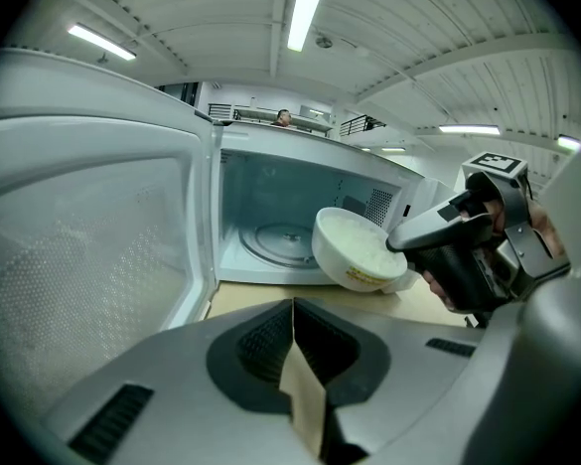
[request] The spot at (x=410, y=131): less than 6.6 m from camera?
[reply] Yes.
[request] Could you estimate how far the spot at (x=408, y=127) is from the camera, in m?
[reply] 2.857 m.
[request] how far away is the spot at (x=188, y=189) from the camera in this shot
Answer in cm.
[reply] 13.0 cm.
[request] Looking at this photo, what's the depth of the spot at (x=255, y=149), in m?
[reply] 0.163 m.
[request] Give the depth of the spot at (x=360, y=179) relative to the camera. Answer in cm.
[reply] 33.9 cm.
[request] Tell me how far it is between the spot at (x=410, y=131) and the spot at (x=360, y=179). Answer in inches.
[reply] 187.9 in.
